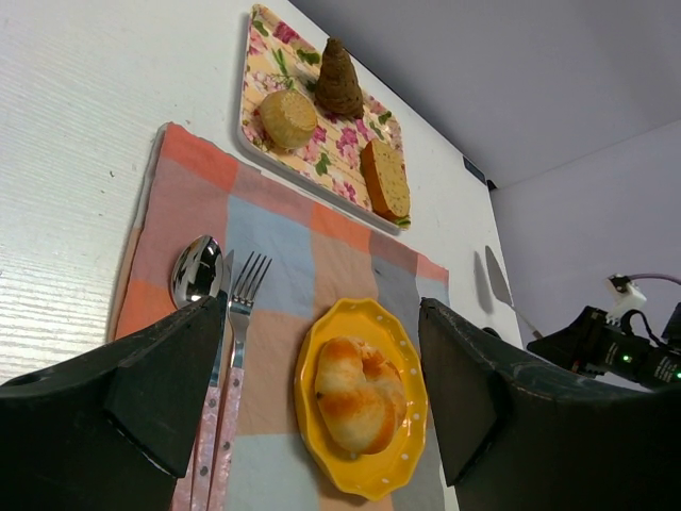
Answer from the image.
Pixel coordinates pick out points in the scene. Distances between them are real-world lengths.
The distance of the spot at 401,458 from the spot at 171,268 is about 30.6 cm.
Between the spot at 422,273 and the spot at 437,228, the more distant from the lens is the spot at 437,228.
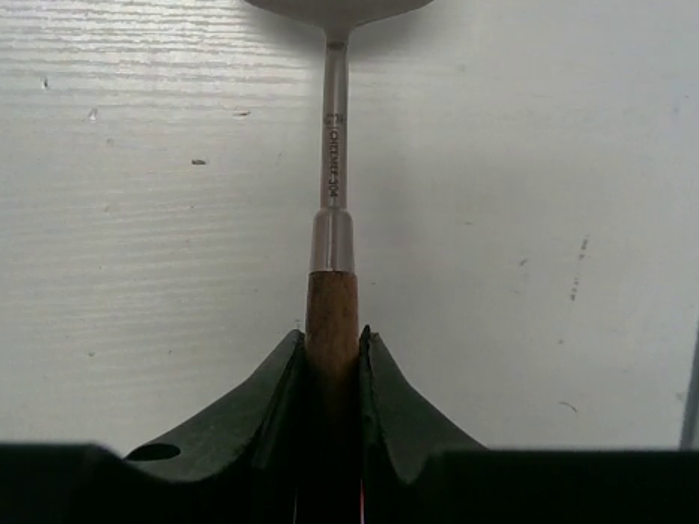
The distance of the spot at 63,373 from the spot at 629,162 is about 22.0 cm.
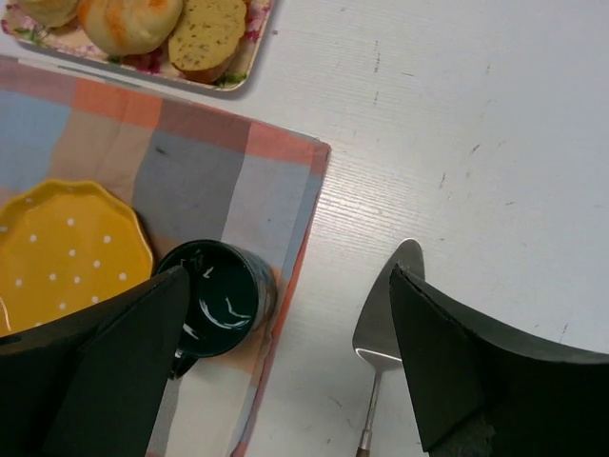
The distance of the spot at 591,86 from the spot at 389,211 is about 22.0 cm.
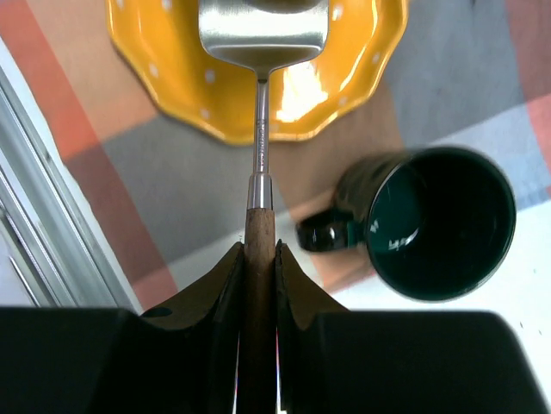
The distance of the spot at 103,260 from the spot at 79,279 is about 2.5 cm.
